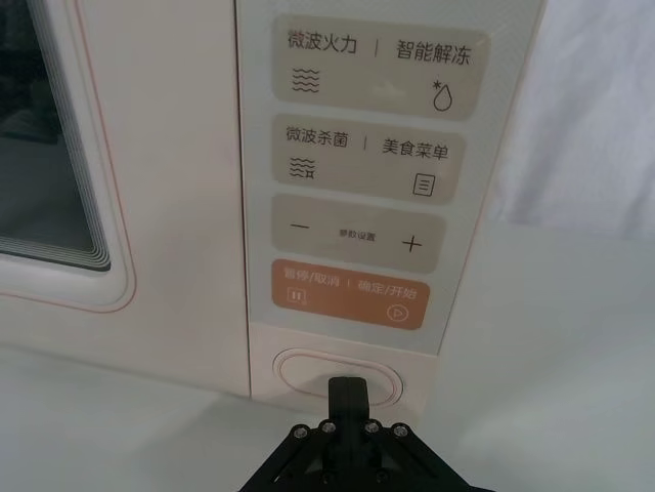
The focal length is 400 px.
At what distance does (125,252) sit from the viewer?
6.60 inches

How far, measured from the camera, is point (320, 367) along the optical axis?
177 millimetres

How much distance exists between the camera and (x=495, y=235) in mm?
394

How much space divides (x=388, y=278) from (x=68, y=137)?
129 mm

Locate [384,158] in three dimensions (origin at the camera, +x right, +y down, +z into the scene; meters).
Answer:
(0.018, -0.028, 0.124)

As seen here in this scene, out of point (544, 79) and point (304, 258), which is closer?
point (304, 258)

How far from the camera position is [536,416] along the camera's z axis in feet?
0.721

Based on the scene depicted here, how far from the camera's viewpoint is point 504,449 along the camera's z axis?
0.202 metres

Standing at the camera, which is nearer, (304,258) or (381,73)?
(381,73)

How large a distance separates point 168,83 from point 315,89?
0.157ft

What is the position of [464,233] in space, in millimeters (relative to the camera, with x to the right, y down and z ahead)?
(45, -5, 132)

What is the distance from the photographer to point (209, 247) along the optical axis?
0.156 m

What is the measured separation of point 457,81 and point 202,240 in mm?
104

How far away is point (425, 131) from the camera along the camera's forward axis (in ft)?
0.386

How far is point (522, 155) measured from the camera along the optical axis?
0.462 meters

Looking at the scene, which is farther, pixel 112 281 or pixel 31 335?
pixel 31 335

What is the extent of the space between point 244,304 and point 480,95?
0.379 feet
